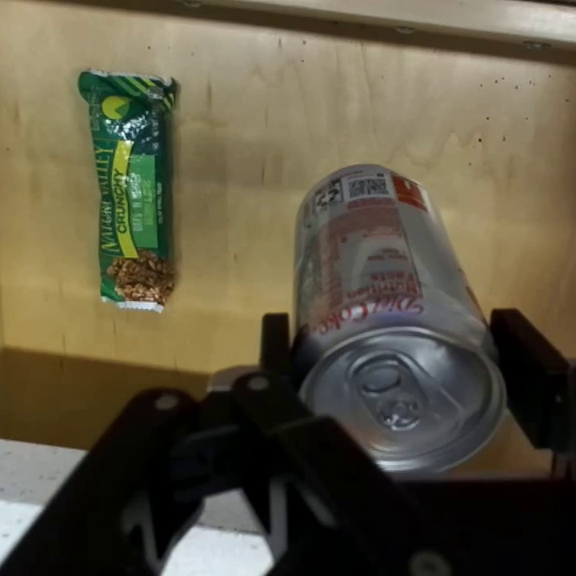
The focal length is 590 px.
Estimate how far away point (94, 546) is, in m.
0.083
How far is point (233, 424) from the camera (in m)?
0.118
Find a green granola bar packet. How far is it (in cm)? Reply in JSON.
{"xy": [131, 98], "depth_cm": 30.2}
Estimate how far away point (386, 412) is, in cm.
15.4
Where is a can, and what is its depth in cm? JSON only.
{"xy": [394, 353], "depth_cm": 14.8}
